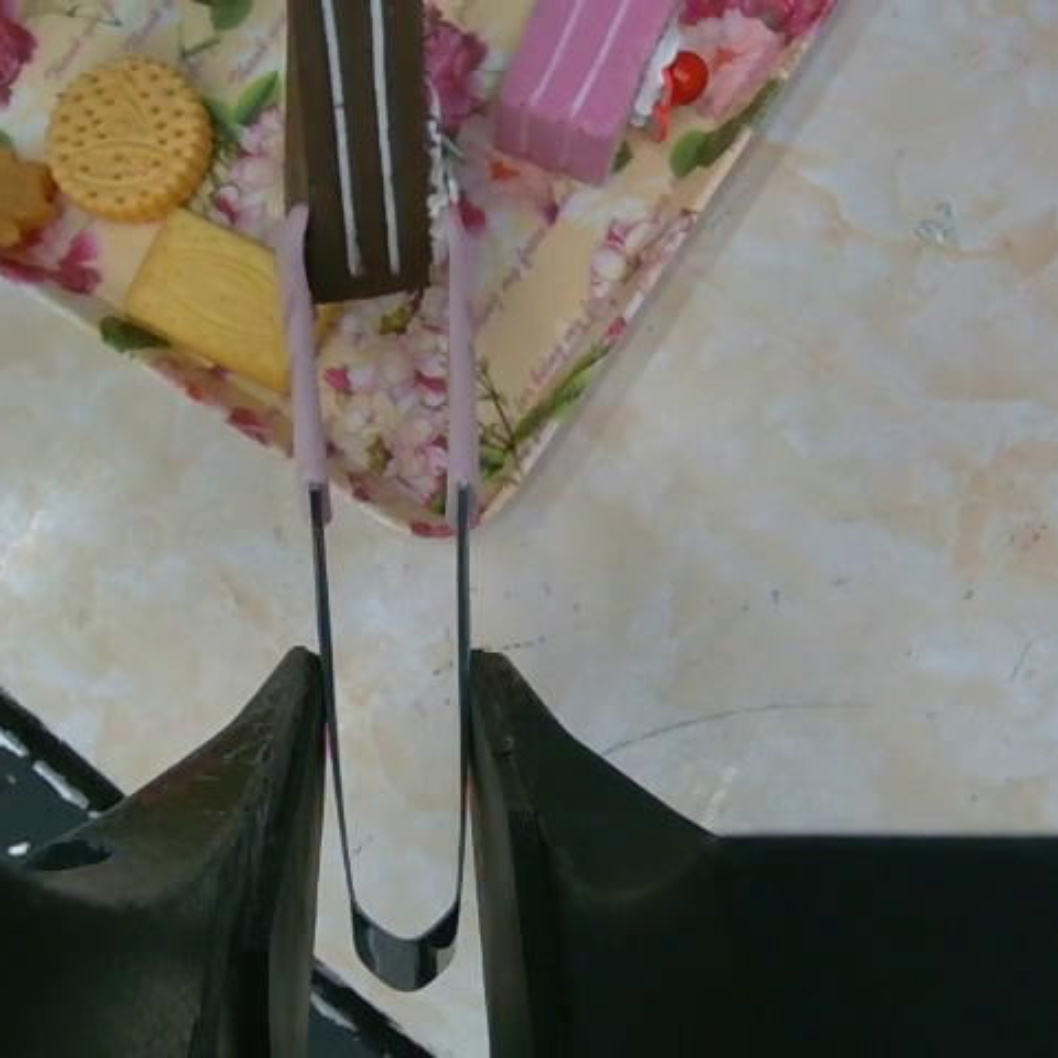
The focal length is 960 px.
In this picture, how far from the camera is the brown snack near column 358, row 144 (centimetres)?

17.8cm

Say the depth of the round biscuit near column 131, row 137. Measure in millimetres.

271mm

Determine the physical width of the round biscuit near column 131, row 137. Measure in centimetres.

5.0cm

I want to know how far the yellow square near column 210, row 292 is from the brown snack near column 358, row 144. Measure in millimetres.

103mm

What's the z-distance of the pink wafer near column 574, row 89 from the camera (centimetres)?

24.3cm

